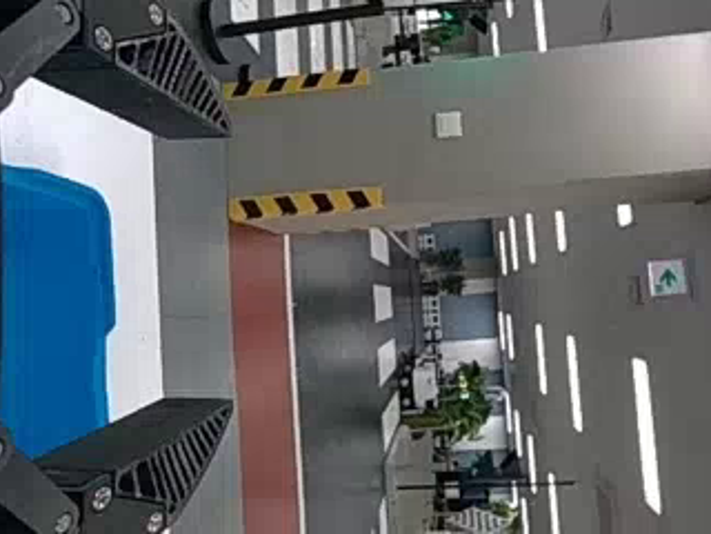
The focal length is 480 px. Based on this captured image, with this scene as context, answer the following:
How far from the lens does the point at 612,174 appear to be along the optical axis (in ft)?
7.112

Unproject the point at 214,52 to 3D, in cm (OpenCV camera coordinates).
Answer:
(-72.2, -111.1, 256.5)

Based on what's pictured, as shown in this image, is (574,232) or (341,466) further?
(574,232)

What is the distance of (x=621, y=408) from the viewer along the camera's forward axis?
4479 mm

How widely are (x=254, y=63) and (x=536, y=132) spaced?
1.857m

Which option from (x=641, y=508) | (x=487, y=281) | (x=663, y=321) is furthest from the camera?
(x=487, y=281)

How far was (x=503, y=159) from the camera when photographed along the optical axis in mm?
2285

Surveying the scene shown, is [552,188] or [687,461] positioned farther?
[687,461]

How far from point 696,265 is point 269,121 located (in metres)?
2.737

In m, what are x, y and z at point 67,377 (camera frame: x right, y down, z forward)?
(-0.233, 0.090, 0.417)

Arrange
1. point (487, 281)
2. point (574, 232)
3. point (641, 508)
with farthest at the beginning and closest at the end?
point (487, 281), point (574, 232), point (641, 508)

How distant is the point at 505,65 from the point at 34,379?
7.920 feet

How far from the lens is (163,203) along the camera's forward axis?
6.651 feet

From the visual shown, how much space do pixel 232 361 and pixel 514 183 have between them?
1.641m

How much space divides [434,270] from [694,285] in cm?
798.8

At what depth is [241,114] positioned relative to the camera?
8.503ft

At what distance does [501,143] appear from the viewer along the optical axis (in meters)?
2.294

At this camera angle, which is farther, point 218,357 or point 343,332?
point 343,332

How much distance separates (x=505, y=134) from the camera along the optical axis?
229.3 cm

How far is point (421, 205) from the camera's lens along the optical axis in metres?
2.482

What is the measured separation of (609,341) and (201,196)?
4.225 metres

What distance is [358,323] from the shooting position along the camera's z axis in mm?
5840

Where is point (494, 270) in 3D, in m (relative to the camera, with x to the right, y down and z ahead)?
(3.138, 0.074, 10.618)
